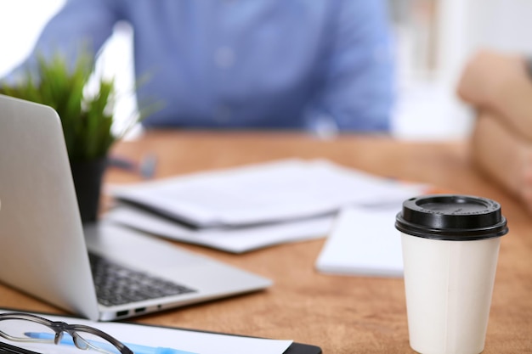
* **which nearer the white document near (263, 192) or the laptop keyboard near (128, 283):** laptop keyboard
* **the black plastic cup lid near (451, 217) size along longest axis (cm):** 8.0
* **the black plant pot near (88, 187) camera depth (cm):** 116.8
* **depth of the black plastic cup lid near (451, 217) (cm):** 82.8
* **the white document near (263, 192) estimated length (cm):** 33.9
